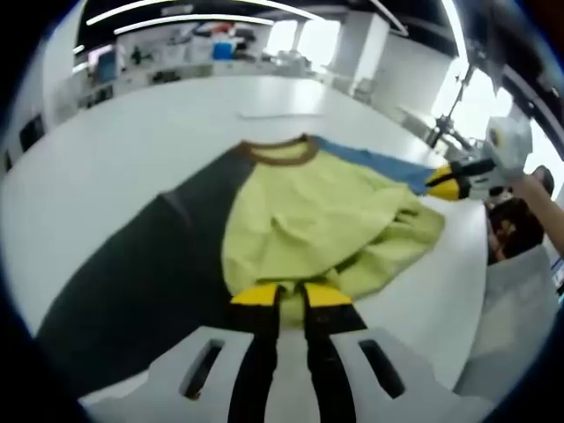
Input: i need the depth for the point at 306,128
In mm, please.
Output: 382 millimeters
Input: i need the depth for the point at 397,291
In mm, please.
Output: 157 millimeters
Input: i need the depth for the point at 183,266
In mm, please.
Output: 134 millimeters
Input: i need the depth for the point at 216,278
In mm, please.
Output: 135 millimeters
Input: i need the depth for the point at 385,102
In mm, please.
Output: 3622 millimeters
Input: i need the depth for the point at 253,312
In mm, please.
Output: 76 millimeters
